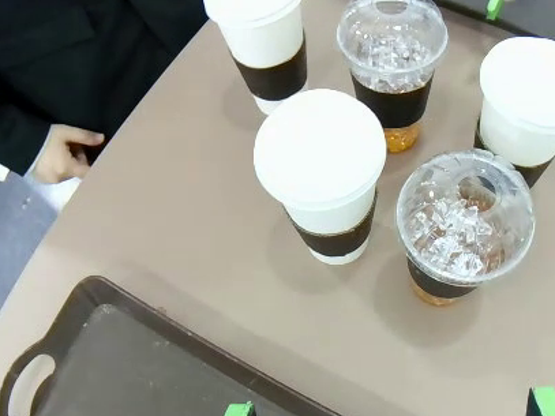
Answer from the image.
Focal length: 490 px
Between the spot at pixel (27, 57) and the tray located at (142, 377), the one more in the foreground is the tray located at (142, 377).
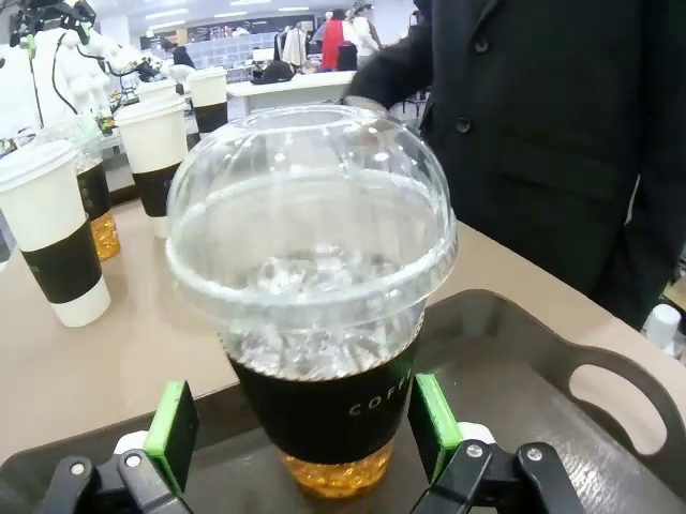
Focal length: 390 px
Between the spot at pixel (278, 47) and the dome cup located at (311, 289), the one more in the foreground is the dome cup located at (311, 289).
